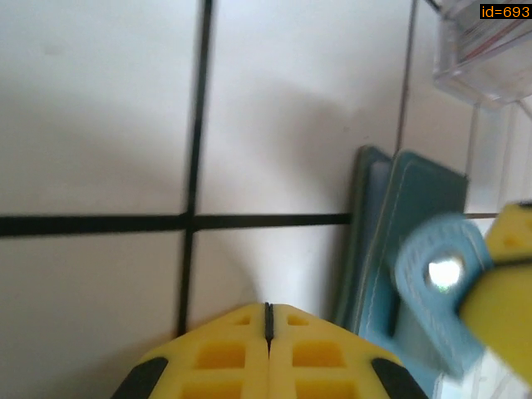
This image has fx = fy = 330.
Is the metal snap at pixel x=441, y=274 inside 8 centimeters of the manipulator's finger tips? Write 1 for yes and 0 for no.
1
